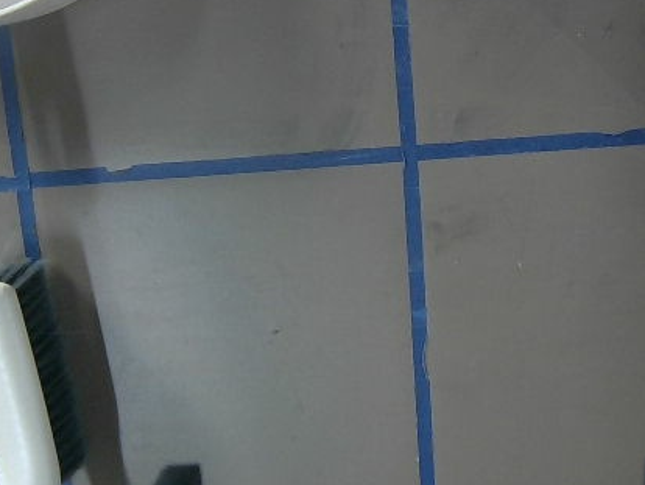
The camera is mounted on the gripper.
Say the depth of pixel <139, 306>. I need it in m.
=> Approximately 0.476 meters.
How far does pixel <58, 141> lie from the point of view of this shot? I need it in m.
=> Approximately 0.458 meters.
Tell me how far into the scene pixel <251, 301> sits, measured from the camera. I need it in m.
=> Approximately 0.469 meters.
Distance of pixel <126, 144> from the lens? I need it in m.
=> Approximately 0.455 meters.
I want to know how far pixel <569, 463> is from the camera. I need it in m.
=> Approximately 0.472 meters.
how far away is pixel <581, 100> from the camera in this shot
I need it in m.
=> Approximately 0.424 meters.
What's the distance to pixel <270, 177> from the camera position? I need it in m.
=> Approximately 0.451 meters.
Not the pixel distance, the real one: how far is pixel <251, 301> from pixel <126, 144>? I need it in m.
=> Approximately 0.126 meters.
